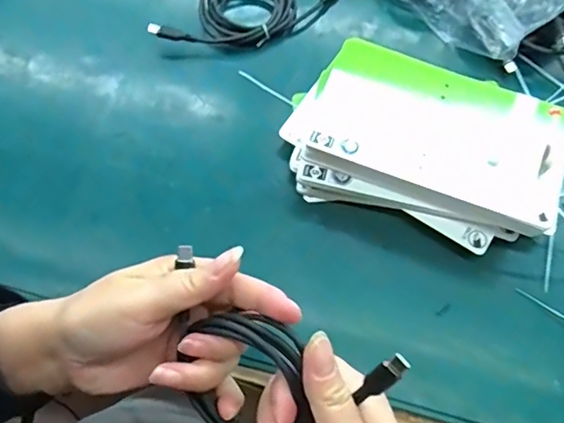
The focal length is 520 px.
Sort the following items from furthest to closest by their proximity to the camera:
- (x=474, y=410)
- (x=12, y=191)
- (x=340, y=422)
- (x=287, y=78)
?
(x=287, y=78), (x=12, y=191), (x=474, y=410), (x=340, y=422)

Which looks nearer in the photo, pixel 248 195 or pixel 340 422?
pixel 340 422

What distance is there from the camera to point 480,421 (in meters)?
0.348

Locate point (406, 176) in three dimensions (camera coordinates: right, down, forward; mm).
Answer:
(88, -25, 367)

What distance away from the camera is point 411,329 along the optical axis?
1.236 ft

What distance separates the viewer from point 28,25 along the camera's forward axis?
1.468 ft

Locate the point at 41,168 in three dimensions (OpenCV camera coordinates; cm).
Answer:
(-18.7, -3.4, 40.1)

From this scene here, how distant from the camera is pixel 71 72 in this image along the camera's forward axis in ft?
1.428

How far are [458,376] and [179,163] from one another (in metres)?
0.259

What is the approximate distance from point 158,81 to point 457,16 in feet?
0.887

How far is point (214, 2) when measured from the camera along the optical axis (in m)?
0.475

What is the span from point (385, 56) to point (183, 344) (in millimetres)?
265

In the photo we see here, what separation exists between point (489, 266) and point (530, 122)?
0.364 ft

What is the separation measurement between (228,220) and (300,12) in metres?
0.210

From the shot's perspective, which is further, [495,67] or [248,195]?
[495,67]

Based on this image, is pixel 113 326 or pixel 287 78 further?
pixel 287 78

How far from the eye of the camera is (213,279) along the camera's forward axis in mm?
263

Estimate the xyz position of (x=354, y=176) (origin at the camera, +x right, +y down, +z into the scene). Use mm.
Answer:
(54, -26, 387)

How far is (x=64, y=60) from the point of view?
1.437ft

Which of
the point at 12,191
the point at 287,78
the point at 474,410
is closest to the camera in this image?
the point at 474,410

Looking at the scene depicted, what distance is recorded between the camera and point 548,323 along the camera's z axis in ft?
1.228

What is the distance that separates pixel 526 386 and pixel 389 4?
343mm

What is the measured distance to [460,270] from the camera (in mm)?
391
